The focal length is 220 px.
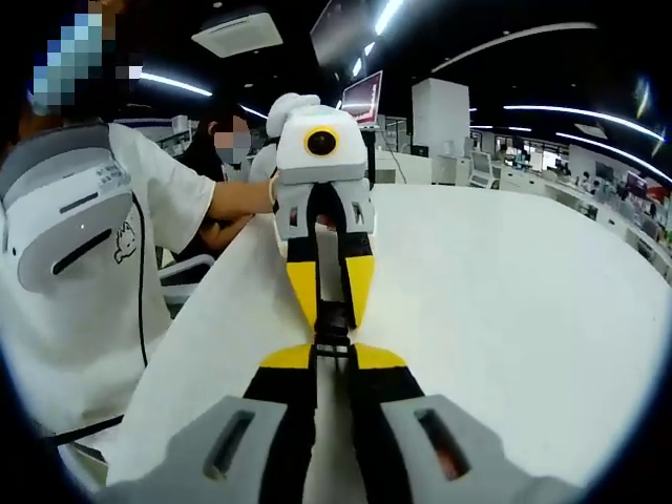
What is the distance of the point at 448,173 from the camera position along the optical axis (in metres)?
3.64

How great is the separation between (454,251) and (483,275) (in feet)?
0.19

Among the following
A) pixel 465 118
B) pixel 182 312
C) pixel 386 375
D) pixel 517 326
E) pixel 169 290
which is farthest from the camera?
pixel 465 118

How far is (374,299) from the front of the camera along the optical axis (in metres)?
0.18

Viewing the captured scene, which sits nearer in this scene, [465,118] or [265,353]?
[265,353]

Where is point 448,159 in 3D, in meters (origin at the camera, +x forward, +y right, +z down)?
(3.546, 2.137, -1.720)

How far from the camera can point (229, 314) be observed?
0.17 metres

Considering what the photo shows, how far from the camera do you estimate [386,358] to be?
92 millimetres

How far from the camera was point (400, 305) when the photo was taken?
171mm

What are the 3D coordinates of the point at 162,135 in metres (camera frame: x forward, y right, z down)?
(3.258, -3.837, -2.520)

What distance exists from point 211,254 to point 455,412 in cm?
81.6

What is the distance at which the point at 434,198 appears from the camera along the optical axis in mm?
476

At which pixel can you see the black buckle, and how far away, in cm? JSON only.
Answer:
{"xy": [332, 328], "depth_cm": 13.8}

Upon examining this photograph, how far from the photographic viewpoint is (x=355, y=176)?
0.645 ft

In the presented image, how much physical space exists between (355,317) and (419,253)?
0.14 m

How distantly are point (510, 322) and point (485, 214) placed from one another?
1.055 ft

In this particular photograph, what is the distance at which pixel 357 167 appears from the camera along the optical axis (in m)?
0.19

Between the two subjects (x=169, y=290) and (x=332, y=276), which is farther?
(x=169, y=290)
